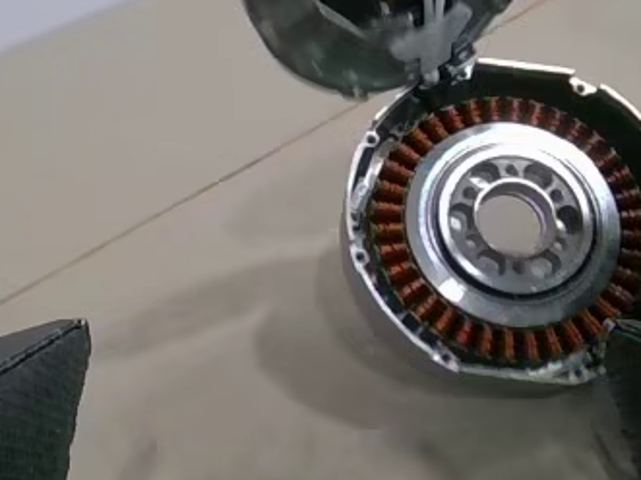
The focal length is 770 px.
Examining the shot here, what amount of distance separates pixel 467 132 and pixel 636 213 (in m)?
0.048

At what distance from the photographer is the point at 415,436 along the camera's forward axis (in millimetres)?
210

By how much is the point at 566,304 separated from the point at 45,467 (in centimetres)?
14.7

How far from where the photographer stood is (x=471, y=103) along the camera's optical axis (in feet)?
0.676

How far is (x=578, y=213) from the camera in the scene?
19.9 cm

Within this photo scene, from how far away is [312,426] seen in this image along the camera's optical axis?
0.222m

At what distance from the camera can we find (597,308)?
7.78 inches

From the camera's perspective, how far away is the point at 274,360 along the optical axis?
24.8cm

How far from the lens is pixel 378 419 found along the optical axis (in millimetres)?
218

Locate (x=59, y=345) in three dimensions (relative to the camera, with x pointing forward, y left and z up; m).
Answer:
(0.092, 0.032, -0.013)

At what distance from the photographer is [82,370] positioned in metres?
0.102

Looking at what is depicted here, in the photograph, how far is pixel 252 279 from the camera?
289mm

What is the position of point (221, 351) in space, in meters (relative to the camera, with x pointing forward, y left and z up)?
(0.258, 0.034, -0.039)

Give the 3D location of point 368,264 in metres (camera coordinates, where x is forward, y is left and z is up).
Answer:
(0.206, -0.013, -0.007)
